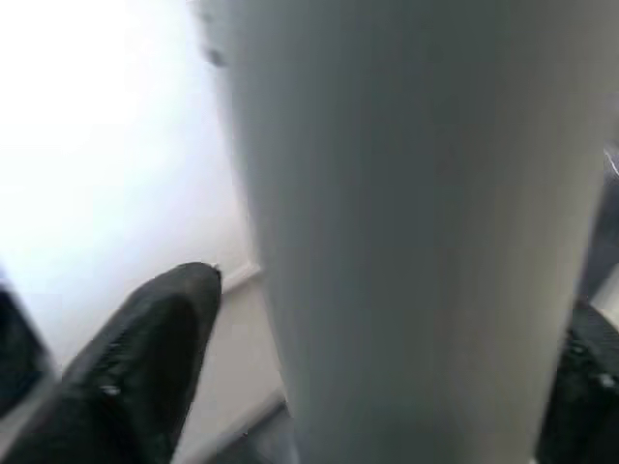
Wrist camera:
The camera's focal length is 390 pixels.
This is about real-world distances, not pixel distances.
distance pixel (386, 143) to pixel (573, 400):
5.6 cm
pixel (386, 143) depth estimate:
3.9 cm
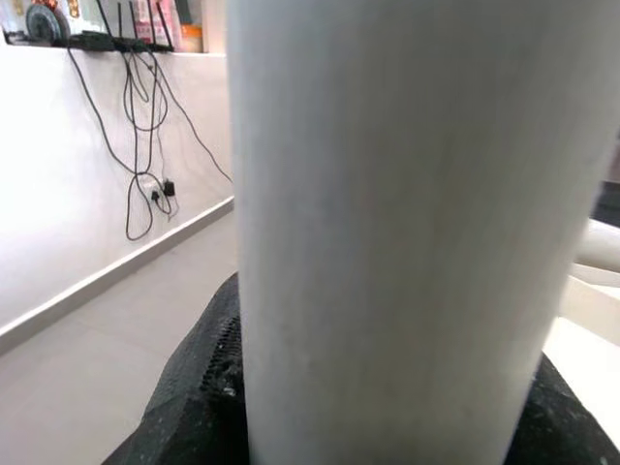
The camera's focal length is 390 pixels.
distance pixel (538, 169) to pixel (324, 177):
2.5 cm
pixel (388, 141) depth estimate:
4.4 cm
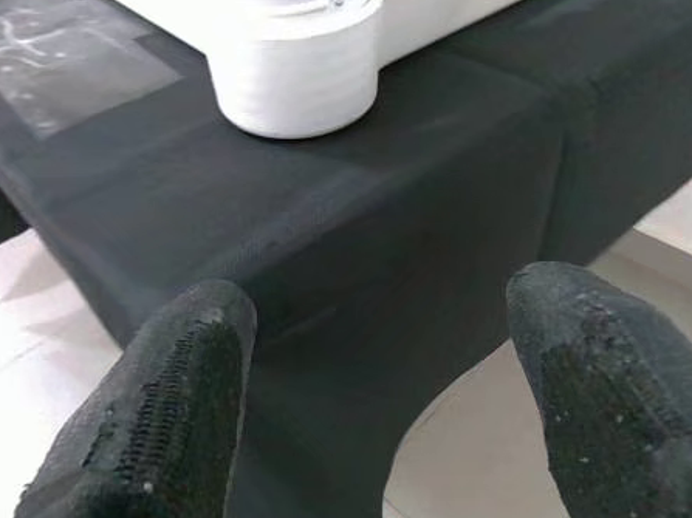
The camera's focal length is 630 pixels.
distance pixel (657, 25) to pixel (90, 504):
24.7 cm
pixel (364, 76) depth estimate:
17.5 cm
